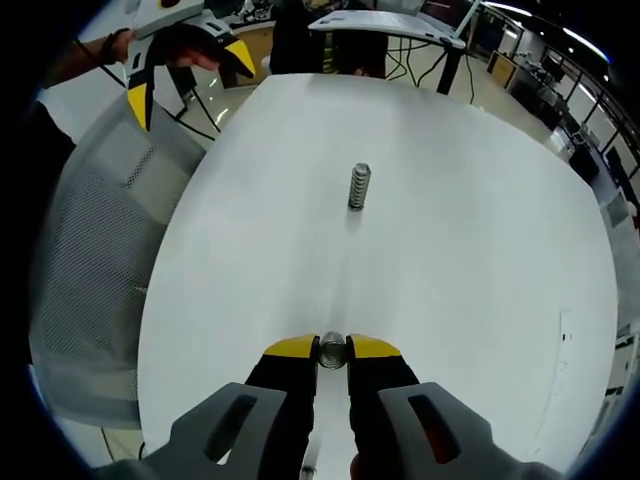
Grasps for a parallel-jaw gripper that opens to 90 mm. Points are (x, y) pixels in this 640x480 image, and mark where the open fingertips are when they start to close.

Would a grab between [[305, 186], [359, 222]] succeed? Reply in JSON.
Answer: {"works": false, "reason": "misses"}

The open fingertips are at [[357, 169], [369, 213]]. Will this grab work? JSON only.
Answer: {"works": true}

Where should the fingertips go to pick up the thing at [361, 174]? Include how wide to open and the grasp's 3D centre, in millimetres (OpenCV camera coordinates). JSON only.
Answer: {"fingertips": [[343, 187], [374, 193]], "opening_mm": 29, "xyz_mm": [28, -50, 189]}

